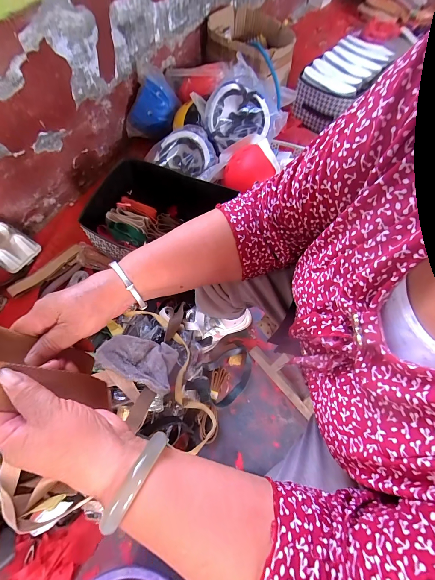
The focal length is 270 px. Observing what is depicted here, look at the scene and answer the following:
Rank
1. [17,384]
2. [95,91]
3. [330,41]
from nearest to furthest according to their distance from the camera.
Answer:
[17,384] → [95,91] → [330,41]

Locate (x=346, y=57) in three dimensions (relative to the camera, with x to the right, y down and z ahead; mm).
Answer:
(573, -1037, 1186)

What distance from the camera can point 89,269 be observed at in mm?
896

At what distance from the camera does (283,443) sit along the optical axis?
0.714 meters

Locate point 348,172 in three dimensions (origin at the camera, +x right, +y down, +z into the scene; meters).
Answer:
(0.110, -0.099, 0.224)

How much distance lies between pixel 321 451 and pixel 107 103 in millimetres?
1229

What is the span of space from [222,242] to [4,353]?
0.249 m

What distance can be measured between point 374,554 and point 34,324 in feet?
1.069

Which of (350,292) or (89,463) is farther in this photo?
(350,292)

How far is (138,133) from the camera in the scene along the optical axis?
109.3 centimetres

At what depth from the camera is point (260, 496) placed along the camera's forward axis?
218 millimetres

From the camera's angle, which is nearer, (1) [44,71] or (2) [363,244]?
(2) [363,244]

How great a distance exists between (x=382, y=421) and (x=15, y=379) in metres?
0.305

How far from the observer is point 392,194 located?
0.204 m

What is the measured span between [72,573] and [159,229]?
0.890 m

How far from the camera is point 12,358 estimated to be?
10.25 inches

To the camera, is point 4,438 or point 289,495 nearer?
point 4,438

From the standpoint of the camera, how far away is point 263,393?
766 mm

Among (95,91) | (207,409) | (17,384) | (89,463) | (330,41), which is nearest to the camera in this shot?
(89,463)

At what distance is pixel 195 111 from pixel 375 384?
3.649ft

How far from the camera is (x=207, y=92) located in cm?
108.1

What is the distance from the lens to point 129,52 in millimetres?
961

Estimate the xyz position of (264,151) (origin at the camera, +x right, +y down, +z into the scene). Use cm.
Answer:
(16.1, -47.7, 92.0)
